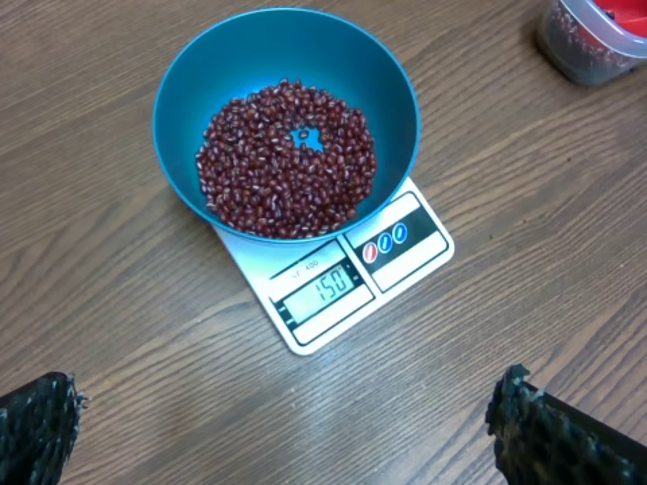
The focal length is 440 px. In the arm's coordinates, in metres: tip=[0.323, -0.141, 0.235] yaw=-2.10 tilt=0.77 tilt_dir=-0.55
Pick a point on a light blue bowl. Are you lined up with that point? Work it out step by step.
Light blue bowl: pixel (286, 123)
Going straight down, the gripper lands at: (280, 390)
Gap right in the picture ≈ 0.002 m
Gap up in the picture ≈ 0.196 m
Picture right, in the arm's axes = (cos(yaw), sin(yaw)) = (cos(-2.10), sin(-2.10)) = (-0.505, -0.863)
Picture up, in the arm's axes = (-sin(yaw), cos(yaw)) = (0.863, -0.505)
Move = gap right × picture right + gap up × picture up = 0.002 × (-0.505, -0.863) + 0.196 × (0.863, -0.505) = (0.168, -0.101) m
New position = tip + move = (0.323, -0.141) + (0.168, -0.101) = (0.491, -0.242) m
Distance to move = √(0.168² + (-0.101)²) = 0.196 m
Lined up (within 0.02 m)? 0.196 ≥ 0.02, so no
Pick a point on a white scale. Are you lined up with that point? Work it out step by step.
White scale: pixel (332, 286)
Going straight down, the gripper lands at: (280, 390)
Gap right in the picture ≈ 0.038 m
Gap up in the picture ≈ 0.076 m
Picture right, in the arm's axes = (cos(yaw), sin(yaw)) = (cos(-2.10), sin(-2.10)) = (-0.505, -0.863)
Picture up, in the arm's axes = (-sin(yaw), cos(yaw)) = (0.863, -0.505)
Move = gap right × picture right + gap up × picture up = 0.038 × (-0.505, -0.863) + 0.076 × (0.863, -0.505) = (0.046, -0.071) m
New position = tip + move = (0.323, -0.141) + (0.046, -0.071) = (0.369, -0.212) m
Distance to move = √(0.046² + (-0.071)²) = 0.085 m
Lined up (within 0.02 m)? 0.085 ≥ 0.02, so no
